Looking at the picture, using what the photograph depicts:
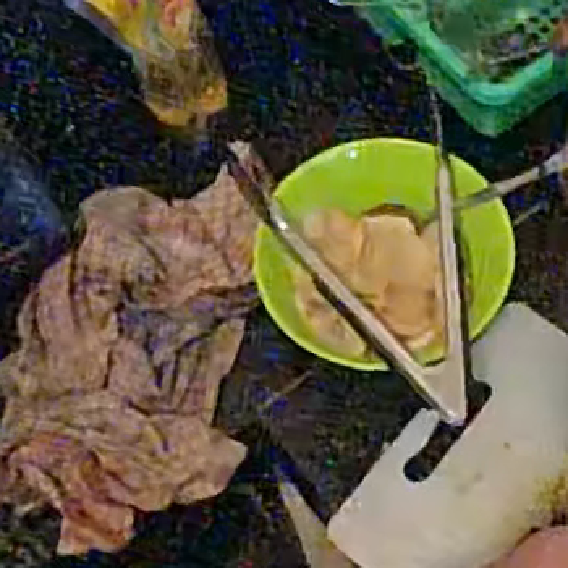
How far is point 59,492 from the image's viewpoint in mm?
639

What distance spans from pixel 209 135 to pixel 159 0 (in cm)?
9.9

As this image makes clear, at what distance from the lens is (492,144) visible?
2.190ft

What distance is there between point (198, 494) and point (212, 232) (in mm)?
172

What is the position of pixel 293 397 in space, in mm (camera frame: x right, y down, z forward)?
(6, 70, 659)

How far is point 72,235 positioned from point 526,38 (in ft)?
1.13

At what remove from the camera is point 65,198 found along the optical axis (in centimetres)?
70.3

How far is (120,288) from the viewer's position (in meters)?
0.69

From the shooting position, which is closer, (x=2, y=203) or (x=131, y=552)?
(x=131, y=552)

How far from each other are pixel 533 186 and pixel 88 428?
30.9cm

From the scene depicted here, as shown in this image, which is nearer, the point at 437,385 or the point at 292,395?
the point at 437,385

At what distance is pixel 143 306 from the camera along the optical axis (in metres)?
0.68

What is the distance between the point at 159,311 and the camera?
68.2cm

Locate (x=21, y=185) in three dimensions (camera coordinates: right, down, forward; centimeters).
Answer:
(-16.7, -6.3, 69.8)

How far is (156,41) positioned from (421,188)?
18.9cm

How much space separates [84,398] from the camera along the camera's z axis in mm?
650

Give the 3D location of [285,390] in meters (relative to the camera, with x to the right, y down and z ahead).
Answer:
(0.001, 0.066, 0.661)

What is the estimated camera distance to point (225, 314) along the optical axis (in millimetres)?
685

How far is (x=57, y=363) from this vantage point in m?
0.68

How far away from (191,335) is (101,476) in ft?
0.34
